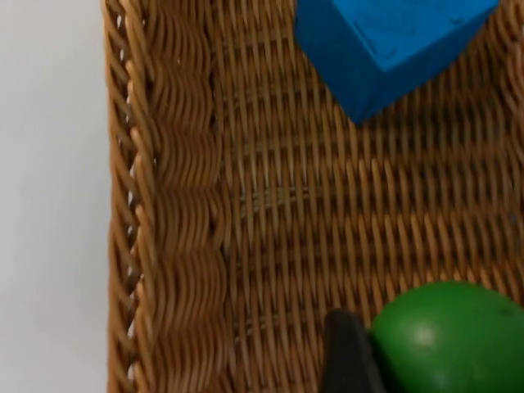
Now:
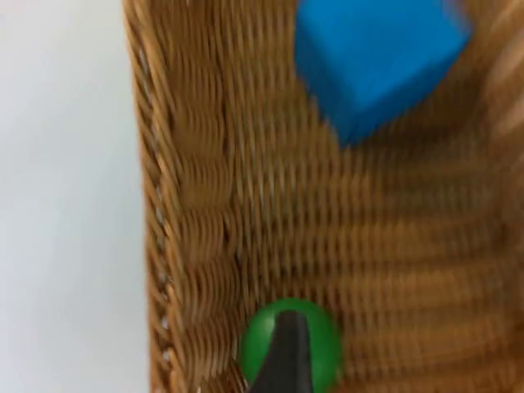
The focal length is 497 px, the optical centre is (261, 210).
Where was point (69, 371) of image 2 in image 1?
[20, 382]
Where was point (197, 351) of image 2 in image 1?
[172, 366]
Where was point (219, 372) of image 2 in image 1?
[198, 391]
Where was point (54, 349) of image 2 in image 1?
[3, 356]
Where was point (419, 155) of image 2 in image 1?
[436, 136]
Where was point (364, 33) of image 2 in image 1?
out of view
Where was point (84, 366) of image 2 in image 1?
[38, 377]
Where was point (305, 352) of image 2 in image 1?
on the gripper
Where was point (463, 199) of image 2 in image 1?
[485, 187]
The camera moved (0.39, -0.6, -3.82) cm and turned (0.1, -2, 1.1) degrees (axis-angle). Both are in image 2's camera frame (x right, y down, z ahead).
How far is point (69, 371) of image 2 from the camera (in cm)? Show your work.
Match in image 1: (20, 382)
Lens distortion: small
With the camera's turn undone = (20, 382) rotated by (-0.1, 2, -1.1) degrees = (44, 385)
Disparity in x = 44 - 69 = -25 px
Pixels from centre = 44 - 261 = -217 px
Depth = (focal length * move right - pixels from centre * move ahead) / disparity = (497 * 0.39 - (-217) * (-3.82)) / (-25) = (193.83 - 828.94) / (-25) = -635.11 / (-25) = 25.4 cm
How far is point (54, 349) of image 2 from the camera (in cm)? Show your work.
Match in image 1: (3, 356)
Lens distortion: small
With the camera's turn undone = (3, 356) rotated by (-0.1, 2, -1.1) degrees = (27, 359)
Disparity in x = 27 - 54 = -27 px
Pixels from centre = 27 - 261 = -234 px
Depth = (focal length * move right - pixels from centre * move ahead) / disparity = (497 * 0.39 - (-234) * (-3.82)) / (-27) = (193.83 - 893.88) / (-27) = -700.05 / (-27) = 25.9 cm
